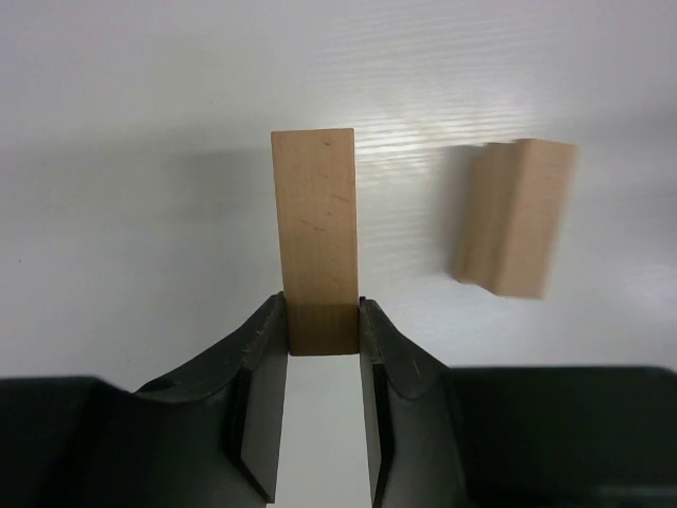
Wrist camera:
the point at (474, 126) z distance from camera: 0.226 m
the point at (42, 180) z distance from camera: 0.214 m
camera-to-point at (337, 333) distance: 0.140 m
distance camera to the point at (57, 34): 0.199 m
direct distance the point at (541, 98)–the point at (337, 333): 0.179 m
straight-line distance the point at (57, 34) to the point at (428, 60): 0.184 m
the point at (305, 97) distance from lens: 0.215 m
